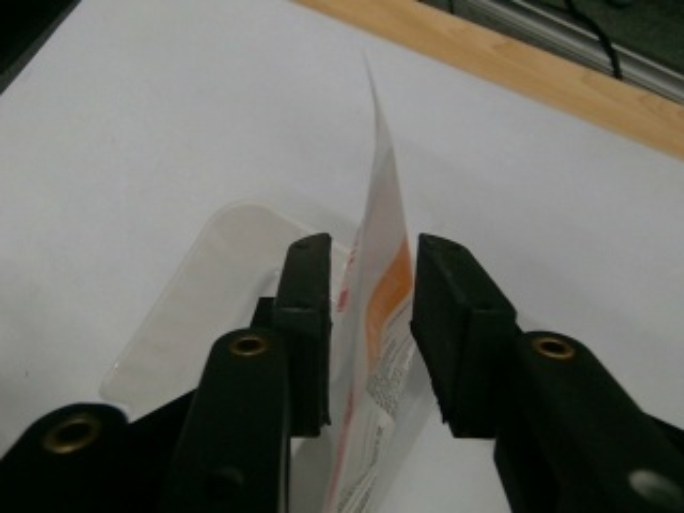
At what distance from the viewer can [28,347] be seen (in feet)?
1.062

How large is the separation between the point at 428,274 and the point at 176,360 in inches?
10.31

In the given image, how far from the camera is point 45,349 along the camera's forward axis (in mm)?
322

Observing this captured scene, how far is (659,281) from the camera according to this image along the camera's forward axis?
30.8cm

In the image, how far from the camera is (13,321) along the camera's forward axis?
330 millimetres

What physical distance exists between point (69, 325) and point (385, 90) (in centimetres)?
29.3

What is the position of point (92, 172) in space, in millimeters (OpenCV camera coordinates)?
(-196, -67, 361)

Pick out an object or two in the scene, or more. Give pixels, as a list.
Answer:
- packet (383, 289)

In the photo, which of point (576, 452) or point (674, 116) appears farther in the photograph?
point (674, 116)

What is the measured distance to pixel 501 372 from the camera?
0.076 metres

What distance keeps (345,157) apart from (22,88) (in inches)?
11.29

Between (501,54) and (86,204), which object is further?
(501,54)

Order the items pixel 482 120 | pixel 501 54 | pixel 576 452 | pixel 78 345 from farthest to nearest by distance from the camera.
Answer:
pixel 501 54, pixel 482 120, pixel 78 345, pixel 576 452

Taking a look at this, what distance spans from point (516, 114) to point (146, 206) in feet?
0.944

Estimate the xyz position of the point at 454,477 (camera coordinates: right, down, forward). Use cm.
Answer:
(6.8, 13.4, 28.2)

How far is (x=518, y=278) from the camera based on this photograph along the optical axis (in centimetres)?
31.5

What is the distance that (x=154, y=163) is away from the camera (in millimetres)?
359

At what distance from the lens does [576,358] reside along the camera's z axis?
0.224 ft
